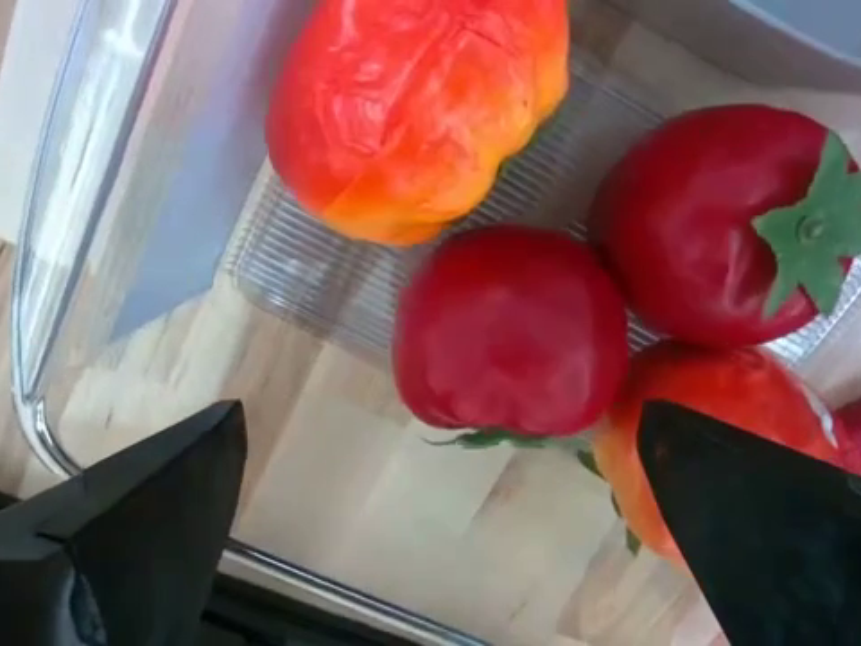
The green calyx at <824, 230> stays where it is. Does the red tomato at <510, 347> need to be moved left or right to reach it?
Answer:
right
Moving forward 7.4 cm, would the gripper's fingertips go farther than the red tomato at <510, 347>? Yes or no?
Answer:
Yes.
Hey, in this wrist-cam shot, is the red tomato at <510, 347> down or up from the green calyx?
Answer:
down
